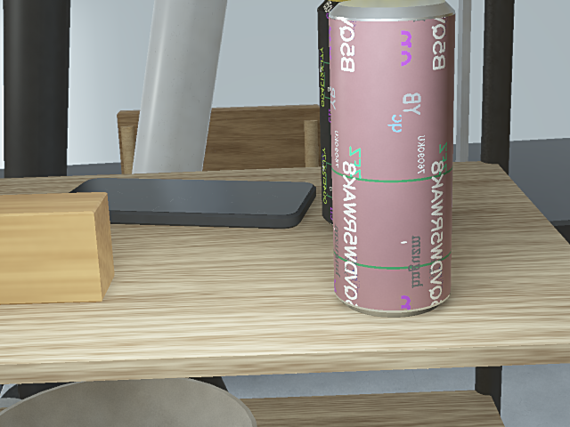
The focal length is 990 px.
The distance from the camera to point (192, 374) is forty-one centimetres.
Relative to the camera, the can at (392, 154) sits at a depth of forty-one centimetres.
The camera is separated from the phone at (204, 202) by fifty-nine centimetres.
Looking through the camera, point (369, 169) is about forty-one centimetres away.
From the viewpoint of this photo, point (21, 389) is one hundred six centimetres away.
